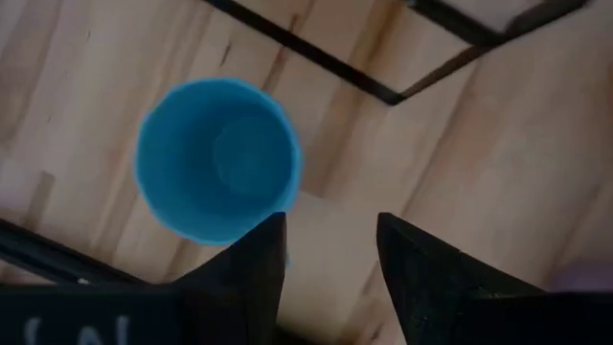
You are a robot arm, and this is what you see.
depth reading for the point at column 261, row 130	227 millimetres
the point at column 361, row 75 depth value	234 millimetres
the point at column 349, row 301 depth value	252 millimetres
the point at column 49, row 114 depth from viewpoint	236 millimetres
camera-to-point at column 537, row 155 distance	241 millimetres
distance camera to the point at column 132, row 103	237 millimetres
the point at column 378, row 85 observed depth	235 millimetres
